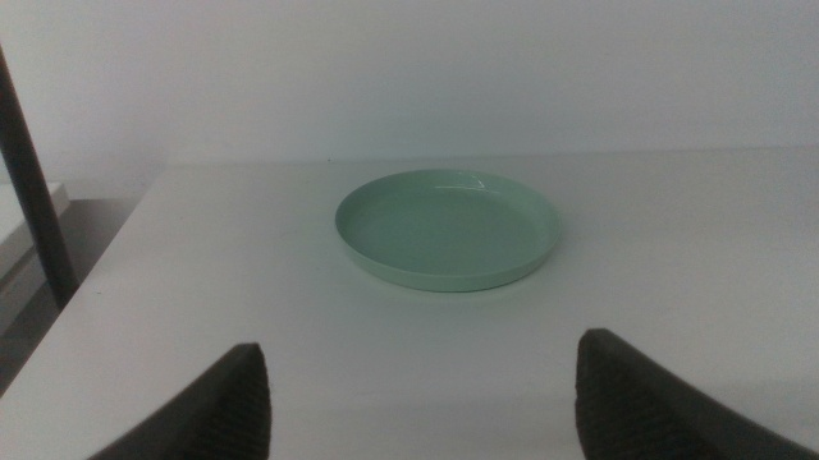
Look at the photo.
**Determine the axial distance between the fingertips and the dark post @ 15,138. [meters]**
0.288 m from the fingertips.

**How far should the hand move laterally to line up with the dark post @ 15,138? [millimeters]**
It comes to 267 mm left.

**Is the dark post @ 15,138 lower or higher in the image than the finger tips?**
In the image, the dark post @ 15,138 appears higher than the finger tips.

